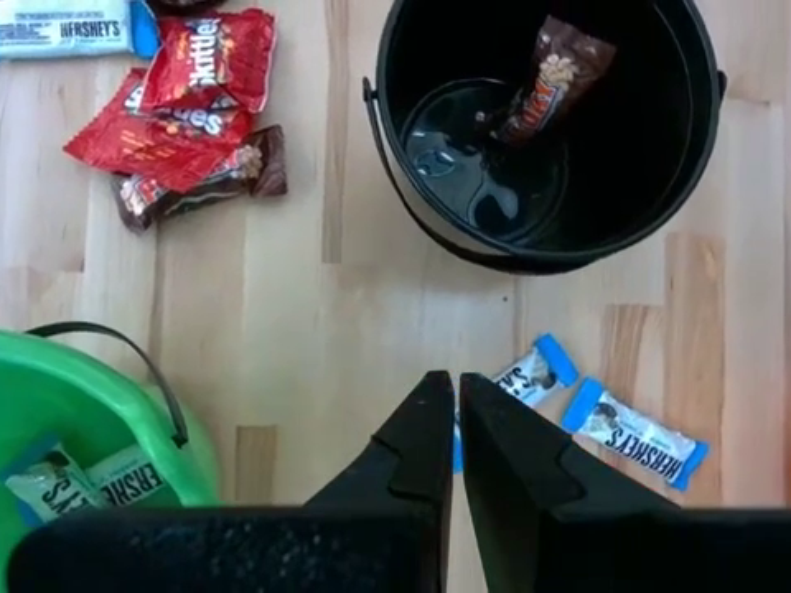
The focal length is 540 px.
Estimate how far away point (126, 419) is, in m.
0.17
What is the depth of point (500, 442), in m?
0.07
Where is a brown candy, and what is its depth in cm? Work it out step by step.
Position in the image: (251, 172)
Edge pixels: (118, 210), (283, 158)
Apparent size = sqrt((283 - 118)**2 + (210 - 158)**2) = 173 px
Actual size ~ 9.3 cm
Distance = focal length * actual size / apparent size = 540 * 9.3 / 173 = 29.0 cm
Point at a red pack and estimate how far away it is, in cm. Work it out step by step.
Position in the image: (211, 65)
Edge pixels: (154, 59), (270, 61)
Apparent size = sqrt((270 - 154)**2 + (61 - 59)**2) = 116 px
Actual size ~ 6.2 cm
Distance = focal length * actual size / apparent size = 540 * 6.2 / 116 = 28.9 cm
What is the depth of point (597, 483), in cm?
6.3
